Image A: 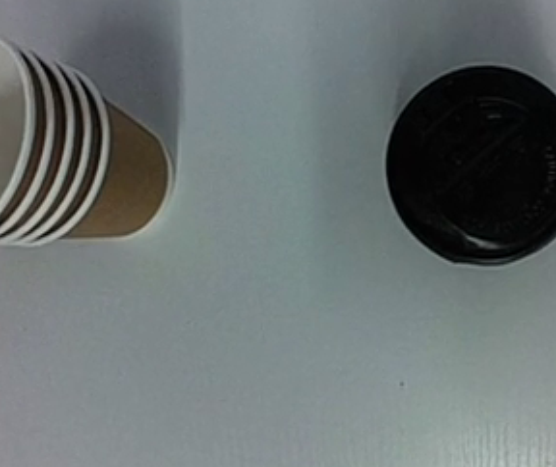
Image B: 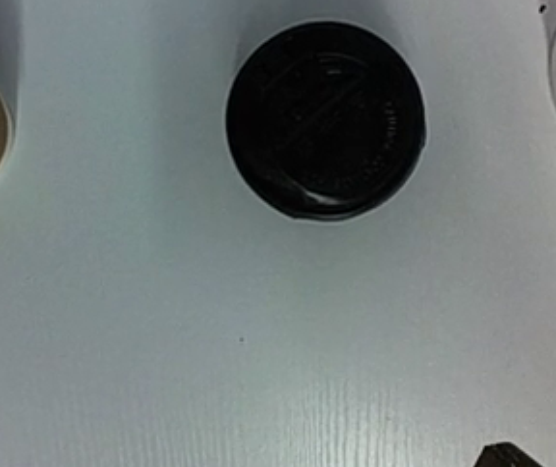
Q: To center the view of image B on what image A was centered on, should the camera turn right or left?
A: left
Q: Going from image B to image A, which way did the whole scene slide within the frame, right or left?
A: right
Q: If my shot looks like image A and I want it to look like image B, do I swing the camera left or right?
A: right
